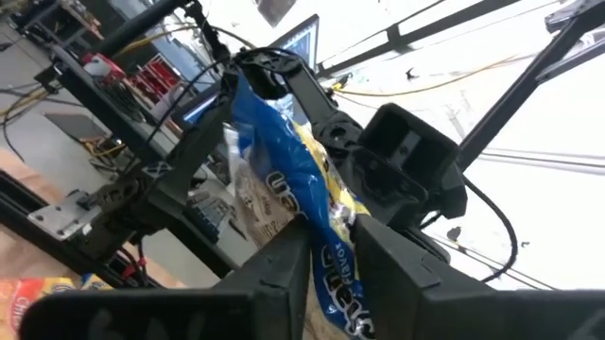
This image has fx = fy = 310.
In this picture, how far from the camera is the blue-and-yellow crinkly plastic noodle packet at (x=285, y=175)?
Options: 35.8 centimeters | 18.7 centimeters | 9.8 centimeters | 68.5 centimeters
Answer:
9.8 centimeters
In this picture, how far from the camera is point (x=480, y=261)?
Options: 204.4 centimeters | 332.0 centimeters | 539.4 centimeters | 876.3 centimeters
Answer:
332.0 centimeters
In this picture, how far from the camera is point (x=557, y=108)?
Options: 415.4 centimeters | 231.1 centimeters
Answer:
231.1 centimeters
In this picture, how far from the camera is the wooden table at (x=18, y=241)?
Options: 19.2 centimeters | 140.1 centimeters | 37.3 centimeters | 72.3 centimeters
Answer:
37.3 centimeters
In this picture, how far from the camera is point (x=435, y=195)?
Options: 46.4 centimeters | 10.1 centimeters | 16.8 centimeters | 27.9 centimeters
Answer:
27.9 centimeters
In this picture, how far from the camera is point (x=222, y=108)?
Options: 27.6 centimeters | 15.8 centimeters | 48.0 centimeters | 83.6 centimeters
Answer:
48.0 centimeters
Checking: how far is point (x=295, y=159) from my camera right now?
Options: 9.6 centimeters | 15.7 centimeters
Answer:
9.6 centimeters
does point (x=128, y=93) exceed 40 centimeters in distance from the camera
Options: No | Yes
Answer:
Yes
